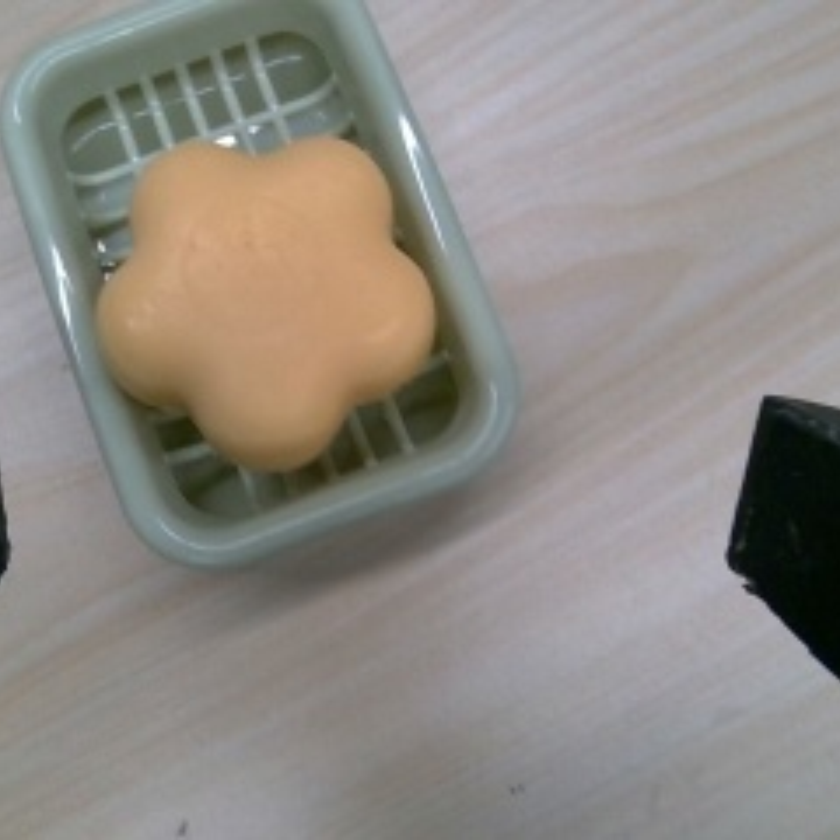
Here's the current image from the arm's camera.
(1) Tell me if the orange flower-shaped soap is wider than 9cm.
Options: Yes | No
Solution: No
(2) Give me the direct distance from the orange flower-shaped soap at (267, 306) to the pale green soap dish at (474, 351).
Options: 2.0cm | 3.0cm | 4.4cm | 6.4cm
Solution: 4.4cm
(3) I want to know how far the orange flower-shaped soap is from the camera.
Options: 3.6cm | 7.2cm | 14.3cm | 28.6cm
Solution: 14.3cm
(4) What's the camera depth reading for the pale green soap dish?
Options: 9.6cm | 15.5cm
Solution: 15.5cm
